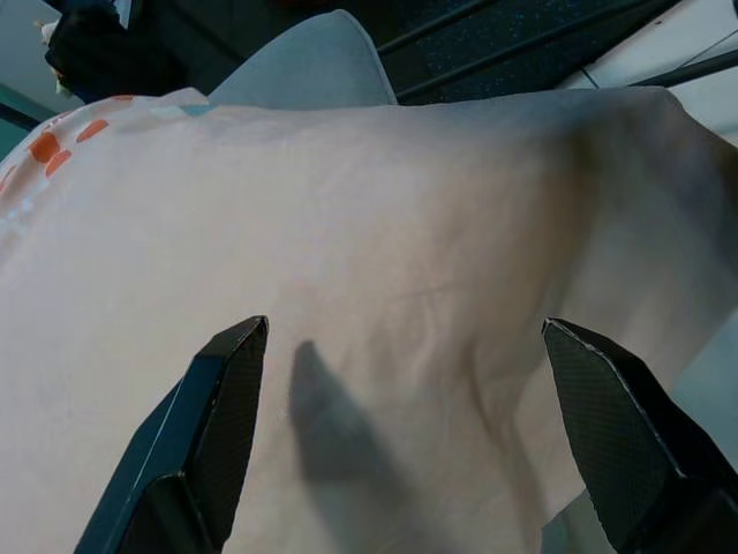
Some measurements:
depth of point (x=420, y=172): 0.137 m.
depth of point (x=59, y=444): 0.148 m.
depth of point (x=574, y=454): 0.098 m.
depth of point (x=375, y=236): 0.134 m.
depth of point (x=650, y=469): 0.073 m.
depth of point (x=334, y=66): 0.452 m.
